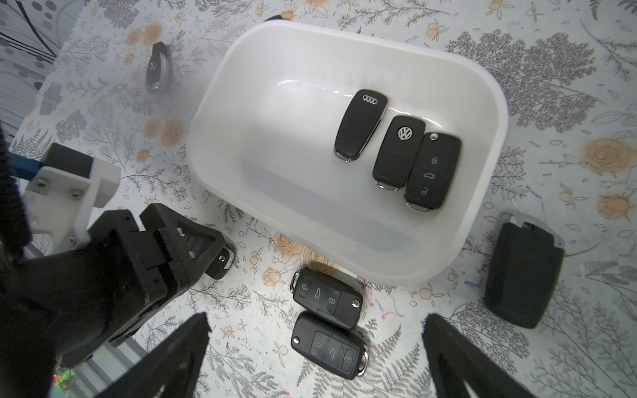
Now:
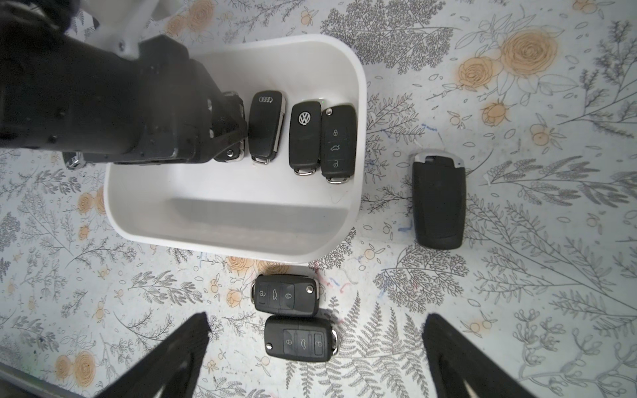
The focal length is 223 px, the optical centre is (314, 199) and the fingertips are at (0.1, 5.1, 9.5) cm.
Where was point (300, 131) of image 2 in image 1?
[396, 144]
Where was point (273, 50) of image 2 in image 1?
[403, 55]
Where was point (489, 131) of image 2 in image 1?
[601, 222]
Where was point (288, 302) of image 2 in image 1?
[330, 307]
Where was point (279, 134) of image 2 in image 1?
[369, 137]
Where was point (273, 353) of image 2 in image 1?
[297, 348]
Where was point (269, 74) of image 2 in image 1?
[383, 75]
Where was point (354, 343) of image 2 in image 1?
[381, 373]
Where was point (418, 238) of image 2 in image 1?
[485, 299]
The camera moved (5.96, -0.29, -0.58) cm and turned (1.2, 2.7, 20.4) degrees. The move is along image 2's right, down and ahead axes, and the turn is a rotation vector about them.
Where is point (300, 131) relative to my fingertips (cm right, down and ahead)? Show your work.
In image 1: (396, 144)
Lens distortion: small
Corrected for the turn = (396, 144) rotated by (-1.2, -2.7, -20.4) degrees = (361, 127)
Disparity in x = 361 - 300 = 61 px
Pixels from centre = 361 - 314 = 47 px
Depth = (focal length * move right - pixels from centre * move ahead) / disparity = (223 * 5.96 - 47 * (-0.58)) / 61 = (1329.08 - (-27.26)) / 61 = 1356.34 / 61 = 22.2 cm
Right of the camera ≈ -1.4 cm
Down from the camera ≈ -6.3 cm
From the fingertips = (right, down, depth) - fingertips = (-1.4, -6.3, 22.2) - (0.1, 5.1, 9.5) = (-1.5, -11.4, 12.7) cm
Is that point where the fingertips would close? no
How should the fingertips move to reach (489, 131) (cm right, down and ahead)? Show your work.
In image 1: (601, 222)
Lens distortion: small
Corrected for the turn = (601, 222) rotated by (-1.2, -2.7, -20.4) degrees = (566, 131)
Disparity in x = 566 - 489 = 77 px
Pixels from centre = 566 - 314 = 252 px
Depth = (focal length * move right - pixels from centre * move ahead) / disparity = (223 * 5.96 - 252 * (-0.58)) / 77 = (1329.08 - (-146.16)) / 77 = 1475.24 / 77 = 19.2 cm
Right of the camera ≈ 15.0 cm
Down from the camera ≈ -5.4 cm
From the fingertips = (right, down, depth) - fingertips = (15.0, -5.4, 19.2) - (0.1, 5.1, 9.5) = (14.9, -10.5, 9.7) cm
Is that point where the fingertips would close? no
